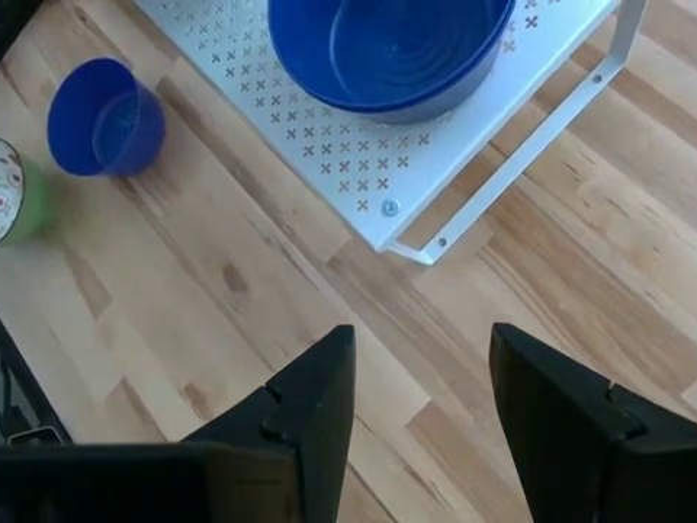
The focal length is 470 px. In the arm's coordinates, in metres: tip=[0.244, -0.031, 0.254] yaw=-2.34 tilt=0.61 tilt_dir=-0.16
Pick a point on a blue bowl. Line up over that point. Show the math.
Blue bowl: at (389, 58)
Going straight down, the gripper lands at: (528, 329)
Gap right in the picture ≈ -0.053 m
Gap up in the picture ≈ 0.145 m
Picture right, in the arm's axes = (cos(yaw), sin(yaw)) = (cos(-2.34), sin(-2.34)) = (-0.696, -0.718)
Picture up, in the arm's axes = (-sin(yaw), cos(yaw)) = (0.718, -0.696)
Move = gap right × picture right + gap up × picture up = -0.053 × (-0.696, -0.718) + 0.145 × (0.718, -0.696) = (0.141, -0.063) m
Goal = tip + move = (0.244, -0.031) + (0.141, -0.063) = (0.385, -0.094) m
Distance to move = √(0.141² + (-0.063)²) = 0.154 m
Lined up already (within 0.02 m)? 0.154 ≥ 0.02, so no
